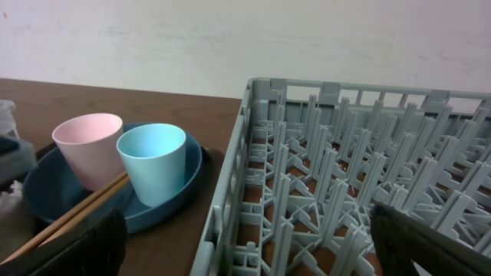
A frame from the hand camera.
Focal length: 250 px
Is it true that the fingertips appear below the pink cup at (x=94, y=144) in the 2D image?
Yes.
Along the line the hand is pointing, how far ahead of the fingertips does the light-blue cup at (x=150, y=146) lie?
20.8 cm from the fingertips.
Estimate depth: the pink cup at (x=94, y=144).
The depth is 28.0 cm.
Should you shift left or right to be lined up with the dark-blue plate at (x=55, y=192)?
left
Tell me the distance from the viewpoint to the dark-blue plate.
That's 30.5 cm.
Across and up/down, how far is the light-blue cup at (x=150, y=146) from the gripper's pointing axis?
The alignment correction needed for the light-blue cup at (x=150, y=146) in the tool frame is 11.8 cm to the left and 7.0 cm down.
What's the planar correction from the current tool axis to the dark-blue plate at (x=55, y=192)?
Move the gripper 23.3 cm to the left and 11.7 cm down.
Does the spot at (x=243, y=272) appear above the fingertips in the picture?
No.
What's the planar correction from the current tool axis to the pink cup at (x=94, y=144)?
The alignment correction needed for the pink cup at (x=94, y=144) in the gripper's frame is 16.9 cm to the left and 5.3 cm down.
